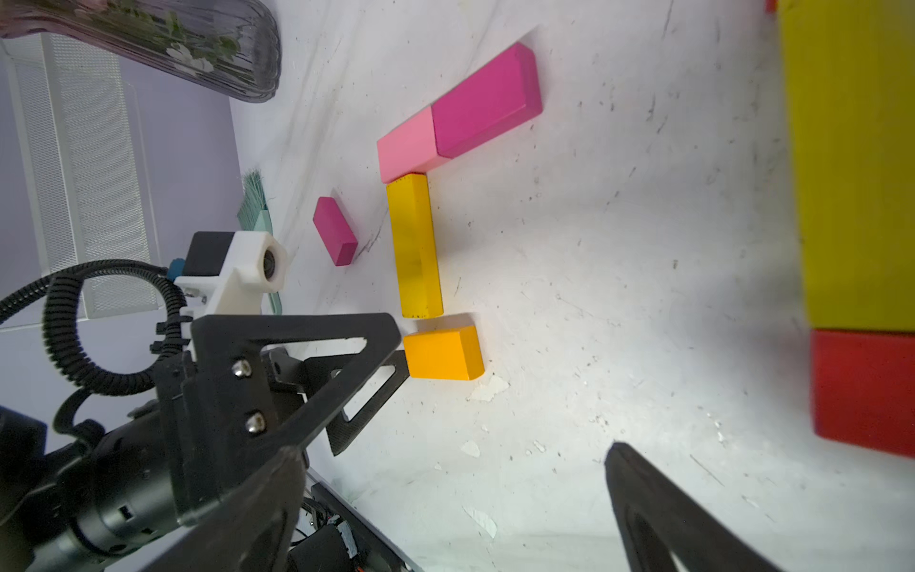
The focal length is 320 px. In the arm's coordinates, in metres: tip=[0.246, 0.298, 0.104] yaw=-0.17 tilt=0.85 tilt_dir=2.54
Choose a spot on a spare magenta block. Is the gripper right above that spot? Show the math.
Spare magenta block: pixel (336, 231)
Where the gripper would land: (586, 372)
Gap right in the image ≈ -0.225 m
Gap up in the image ≈ 0.063 m
Image right, in the arm's axes = (cos(yaw), sin(yaw)) = (cos(-0.17), sin(-0.17)) = (0.986, -0.169)
Image up, in the arm's axes = (-sin(yaw), cos(yaw)) = (0.169, 0.986)
Move = gap right × image right + gap up × image up = -0.225 × (0.986, -0.169) + 0.063 × (0.169, 0.986) = (-0.211, 0.100) m
Goal = tip + move = (0.246, 0.298) + (-0.211, 0.100) = (0.035, 0.398) m
Length of the move = √((-0.211)² + 0.100²) = 0.233 m
Lined up (within 0.02 m)? 0.233 ≥ 0.02, so no
